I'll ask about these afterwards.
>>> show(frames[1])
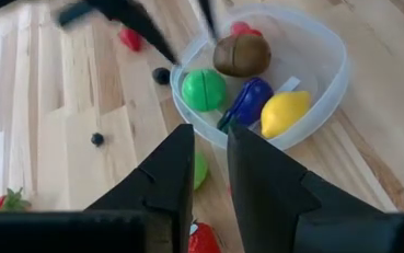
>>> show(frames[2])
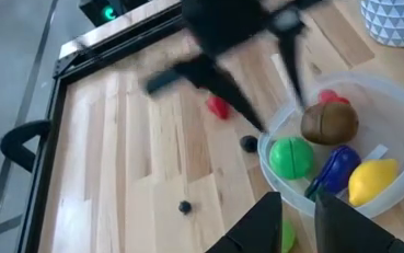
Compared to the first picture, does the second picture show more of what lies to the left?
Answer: yes
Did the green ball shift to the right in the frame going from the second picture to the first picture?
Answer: no
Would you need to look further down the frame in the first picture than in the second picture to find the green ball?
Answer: no
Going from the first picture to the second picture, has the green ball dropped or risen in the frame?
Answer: dropped
